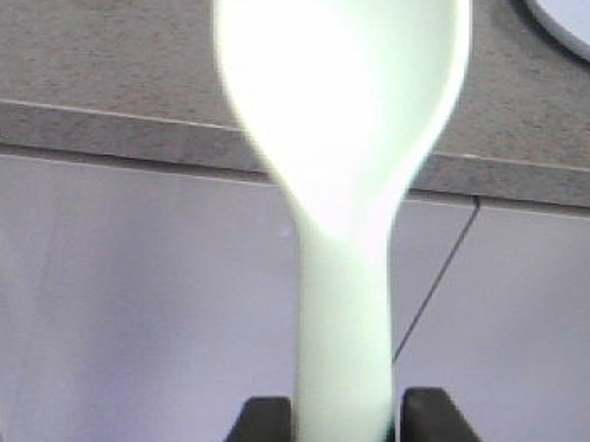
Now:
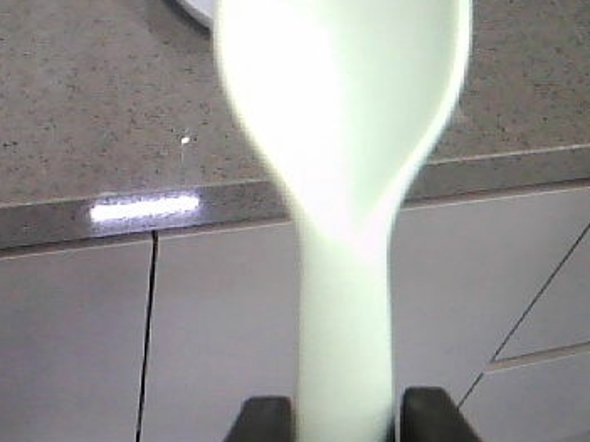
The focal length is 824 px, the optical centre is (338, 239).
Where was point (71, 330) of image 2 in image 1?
hidden
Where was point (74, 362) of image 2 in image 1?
hidden
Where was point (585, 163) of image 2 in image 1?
out of view
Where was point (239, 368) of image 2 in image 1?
[490, 351]
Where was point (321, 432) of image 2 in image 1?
on the gripper
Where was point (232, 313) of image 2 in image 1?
[510, 294]
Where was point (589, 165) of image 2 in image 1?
out of view
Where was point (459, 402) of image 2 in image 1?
out of view
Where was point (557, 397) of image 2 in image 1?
out of view
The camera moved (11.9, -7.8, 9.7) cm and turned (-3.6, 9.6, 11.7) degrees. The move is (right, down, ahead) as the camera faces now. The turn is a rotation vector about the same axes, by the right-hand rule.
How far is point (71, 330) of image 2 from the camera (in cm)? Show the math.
Same point in image 1: hidden, so can't triangulate
Depth ≈ 62.7 cm
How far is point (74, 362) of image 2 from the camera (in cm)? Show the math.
Same point in image 1: hidden, so can't triangulate
Depth ≈ 66.6 cm
